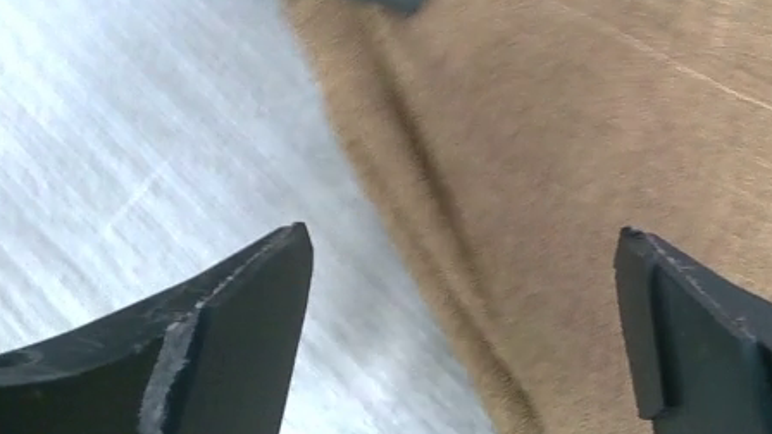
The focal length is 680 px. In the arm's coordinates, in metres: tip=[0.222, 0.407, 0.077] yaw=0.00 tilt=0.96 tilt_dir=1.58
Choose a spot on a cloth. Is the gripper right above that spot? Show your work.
Cloth: at (721, 24)
Spot straight below the gripper: (468, 244)
Gap right in the picture ≈ 0.078 m
Gap up in the picture ≈ 0.069 m
Picture right, in the arm's axes = (cos(yaw), sin(yaw)) = (cos(0.00), sin(0.00)) = (1.000, 0.000)
Picture up, in the arm's axes = (-sin(yaw), cos(yaw)) = (0.000, 1.000)
Move = gap right * picture right + gap up * picture up = 0.078 * (1.000, 0.000) + 0.069 * (0.000, 1.000) = (0.078, 0.069) m
New position = tip + move = (0.222, 0.407) + (0.078, 0.069) = (0.300, 0.476) m
Length of the move = sqrt(0.078^2 + 0.069^2) = 0.104 m
Lined up (within 0.02 m)? 0.104 >= 0.02, so no
